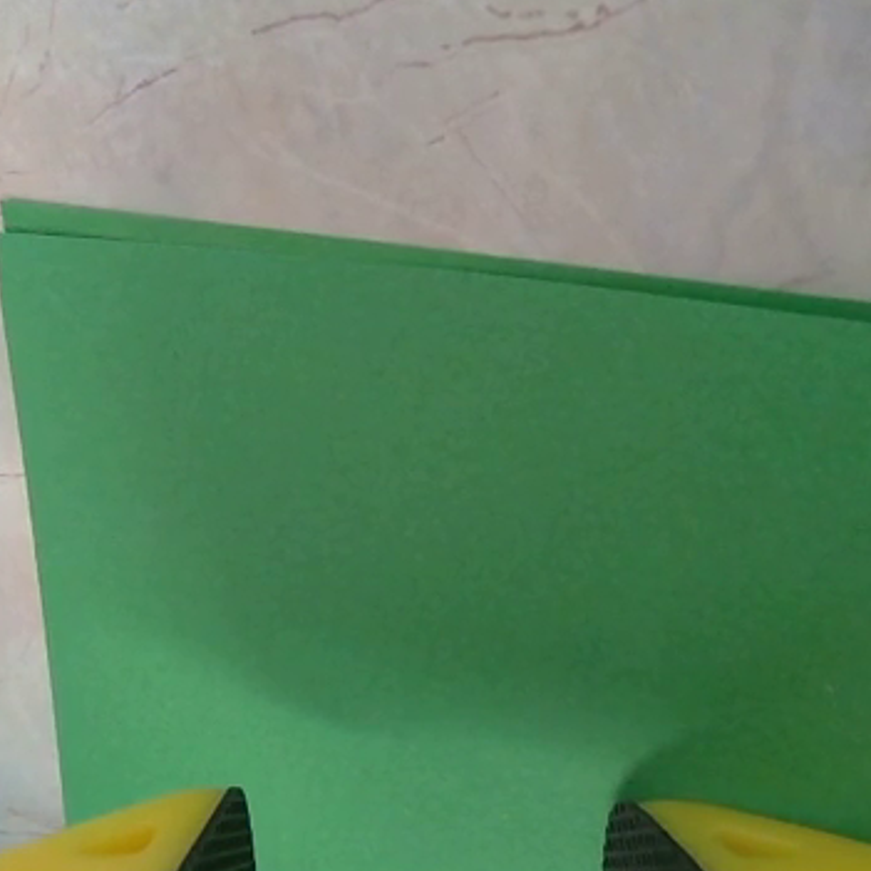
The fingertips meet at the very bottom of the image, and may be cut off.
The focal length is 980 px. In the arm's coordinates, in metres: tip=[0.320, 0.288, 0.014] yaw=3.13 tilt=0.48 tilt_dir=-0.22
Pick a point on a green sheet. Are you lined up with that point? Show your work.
Green sheet: at (442, 552)
Where the gripper would land: (470, 798)
Offset right in the image: about -0.002 m
Offset up in the image: about 0.027 m
Image right, in the arm's axes = (cos(yaw), sin(yaw)) = (cos(3.13), sin(3.13)) = (-1.000, 0.012)
Image up, in the arm's axes = (-sin(yaw), cos(yaw)) = (-0.012, -1.000)
Move = offset right * image right + offset up * image up = -0.002 * (-1.000, 0.012) + 0.027 * (-0.012, -1.000) = (0.002, -0.027) m
New position = tip + move = (0.320, 0.288) + (0.002, -0.027) = (0.322, 0.261) m
Distance to move = sqrt(0.002^2 + (-0.027)^2) = 0.027 m
Lined up (within 0.02 m)? 0.027 >= 0.02, so no
